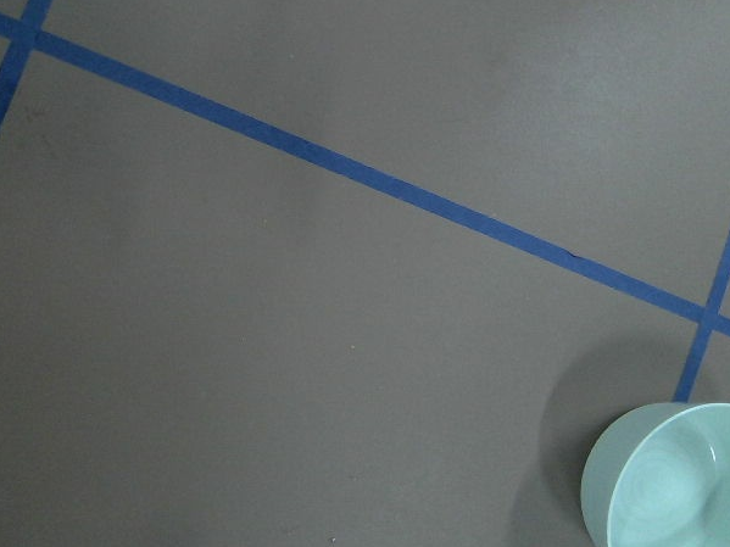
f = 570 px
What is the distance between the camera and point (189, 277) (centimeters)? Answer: About 28.5 cm
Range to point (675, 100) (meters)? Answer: About 0.324 m
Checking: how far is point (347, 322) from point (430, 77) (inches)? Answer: About 5.4 in
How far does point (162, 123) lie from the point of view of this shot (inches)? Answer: About 11.1 in
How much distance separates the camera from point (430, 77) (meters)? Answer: About 0.301 m
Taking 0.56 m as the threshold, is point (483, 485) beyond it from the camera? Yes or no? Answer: No
